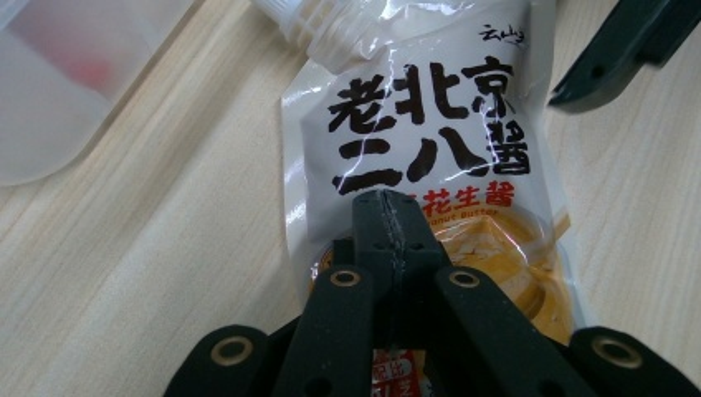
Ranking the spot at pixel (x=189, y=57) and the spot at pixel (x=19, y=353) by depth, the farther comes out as the spot at pixel (x=189, y=57).
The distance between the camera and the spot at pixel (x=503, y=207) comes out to 101 millimeters.
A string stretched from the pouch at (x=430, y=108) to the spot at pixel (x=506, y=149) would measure 25 millimeters.
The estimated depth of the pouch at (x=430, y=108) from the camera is 104 millimeters.
